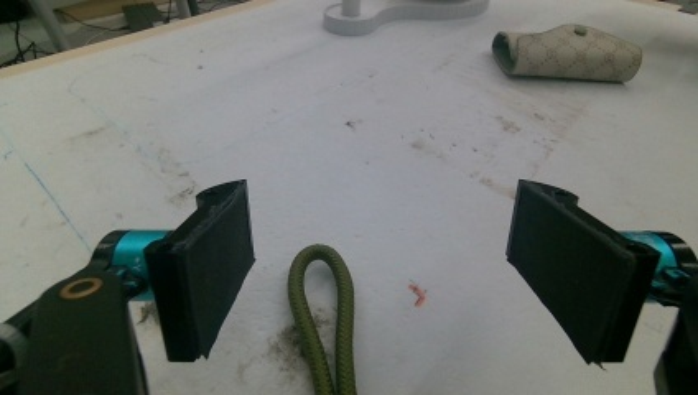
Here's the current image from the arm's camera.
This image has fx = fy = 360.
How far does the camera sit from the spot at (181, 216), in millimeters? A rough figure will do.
roughly 190 mm
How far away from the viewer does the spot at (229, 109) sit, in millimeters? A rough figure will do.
roughly 265 mm
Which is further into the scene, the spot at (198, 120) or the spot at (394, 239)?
the spot at (198, 120)
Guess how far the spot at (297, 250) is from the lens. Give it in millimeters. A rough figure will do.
roughly 177 mm
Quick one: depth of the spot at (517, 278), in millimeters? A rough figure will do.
roughly 170 mm
